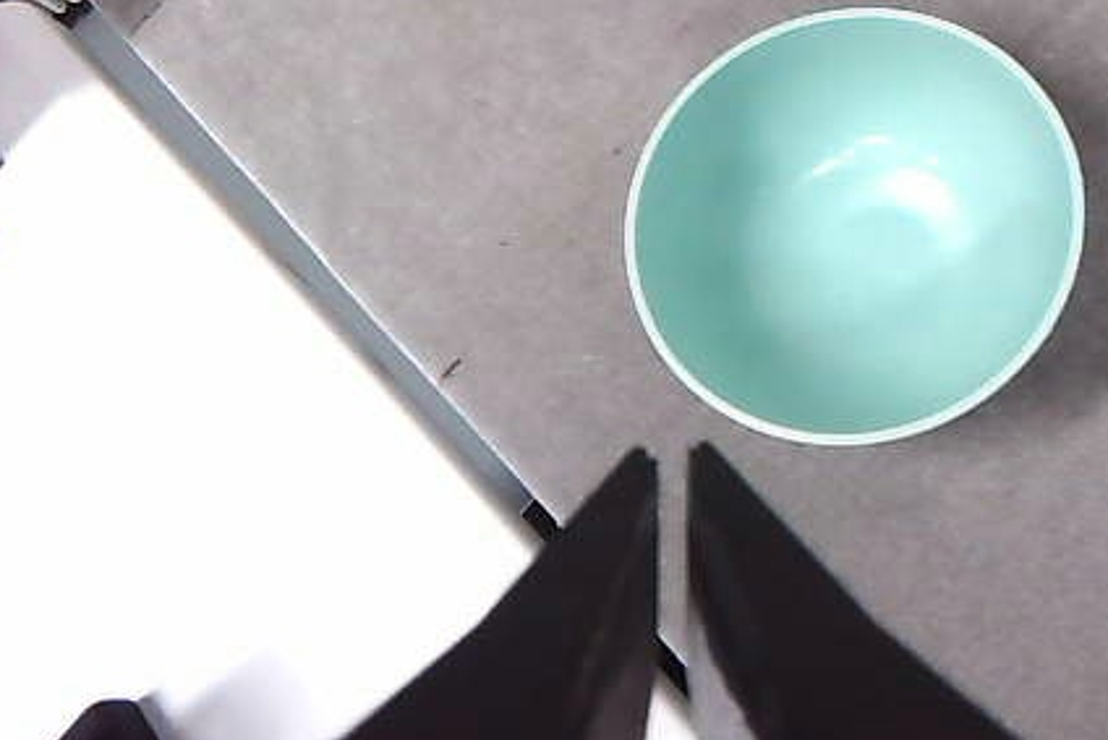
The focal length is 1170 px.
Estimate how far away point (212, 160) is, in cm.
46.1
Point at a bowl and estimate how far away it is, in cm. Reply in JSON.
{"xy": [858, 205], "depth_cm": 36.4}
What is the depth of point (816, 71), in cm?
34.7
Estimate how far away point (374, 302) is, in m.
0.409
